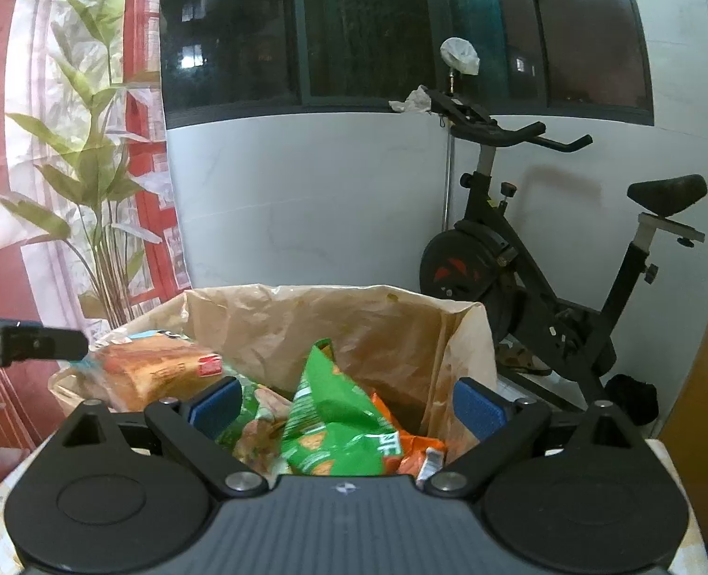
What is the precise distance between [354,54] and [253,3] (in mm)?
478

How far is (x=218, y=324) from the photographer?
1.118 ft

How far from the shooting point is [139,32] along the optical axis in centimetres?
48.8

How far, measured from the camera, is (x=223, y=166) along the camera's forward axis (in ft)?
3.224

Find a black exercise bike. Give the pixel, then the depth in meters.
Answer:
(513, 276), 1.076 meters

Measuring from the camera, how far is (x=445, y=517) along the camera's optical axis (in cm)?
4.6

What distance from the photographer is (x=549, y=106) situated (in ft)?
3.605

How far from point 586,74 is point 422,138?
0.755 metres

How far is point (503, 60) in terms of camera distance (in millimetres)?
1241

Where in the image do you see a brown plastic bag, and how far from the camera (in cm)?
(349, 299), 31.1 cm

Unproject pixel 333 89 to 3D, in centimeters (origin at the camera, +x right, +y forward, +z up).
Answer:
(-7.7, 122.3, 78.2)

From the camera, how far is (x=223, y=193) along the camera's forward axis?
1006mm

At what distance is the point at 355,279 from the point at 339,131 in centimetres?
56.9

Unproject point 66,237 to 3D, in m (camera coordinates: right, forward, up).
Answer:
(-0.497, 0.452, 0.090)

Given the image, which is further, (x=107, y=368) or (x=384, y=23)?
(x=384, y=23)

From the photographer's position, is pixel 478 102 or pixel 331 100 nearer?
pixel 331 100

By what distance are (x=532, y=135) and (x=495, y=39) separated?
0.986 metres

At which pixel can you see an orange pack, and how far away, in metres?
[414, 450], 0.248 metres

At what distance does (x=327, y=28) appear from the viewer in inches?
44.77

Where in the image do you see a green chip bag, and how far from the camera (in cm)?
[338, 421], 21.6 cm

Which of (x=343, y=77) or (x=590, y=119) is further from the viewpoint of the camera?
(x=343, y=77)
